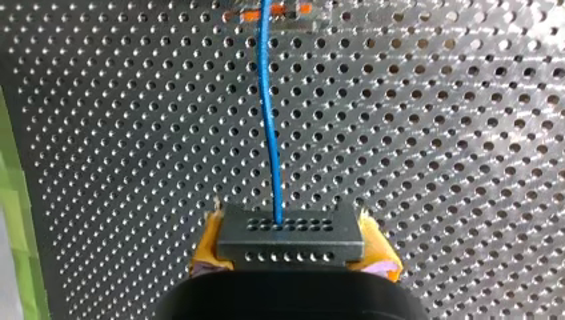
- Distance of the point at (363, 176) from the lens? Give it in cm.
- Approximately 36.3 cm
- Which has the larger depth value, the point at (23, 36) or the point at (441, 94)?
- The point at (23, 36)
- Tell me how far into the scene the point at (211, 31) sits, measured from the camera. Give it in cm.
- Approximately 35.0 cm
